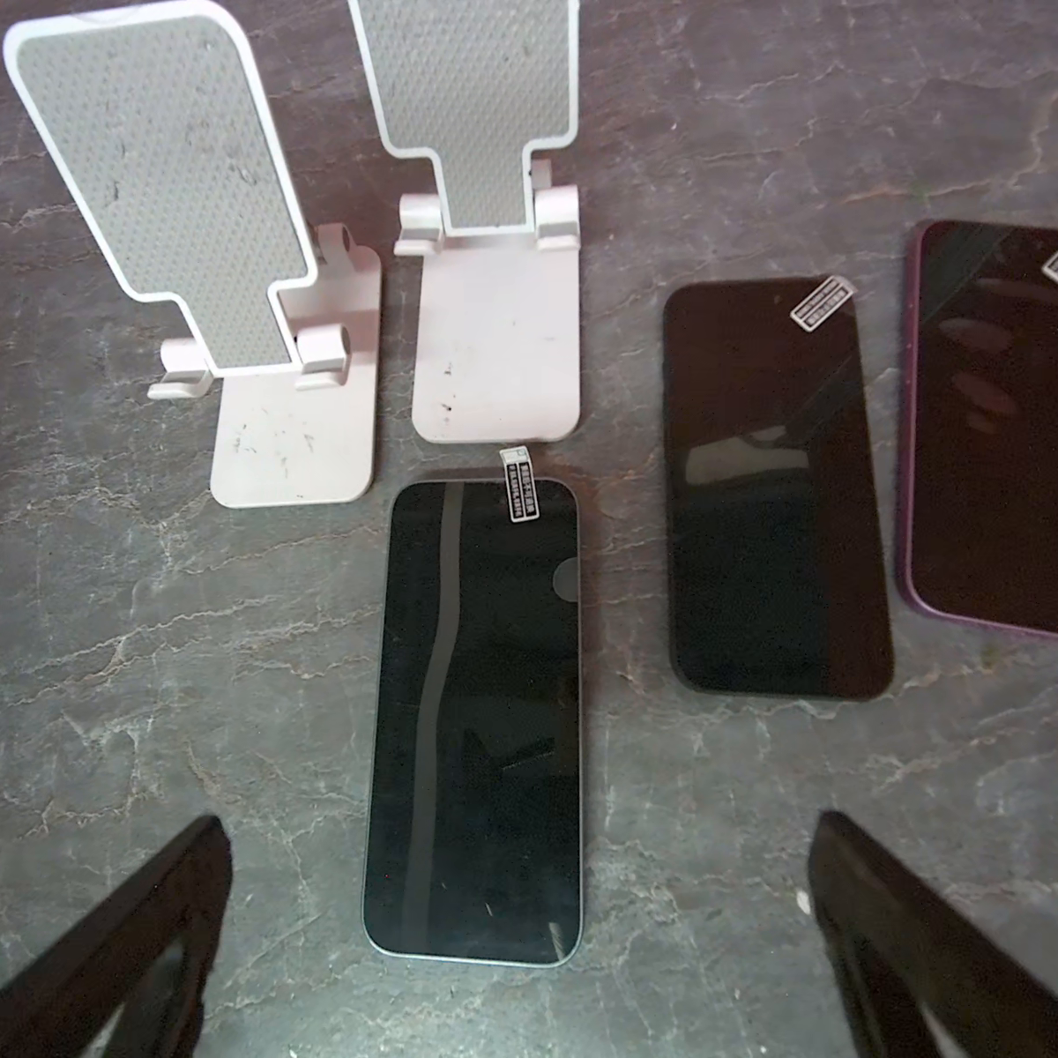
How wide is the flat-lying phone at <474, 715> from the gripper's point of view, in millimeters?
It's about 70 mm across.
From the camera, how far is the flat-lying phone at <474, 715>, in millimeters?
Roughly 203 mm from the viewpoint.
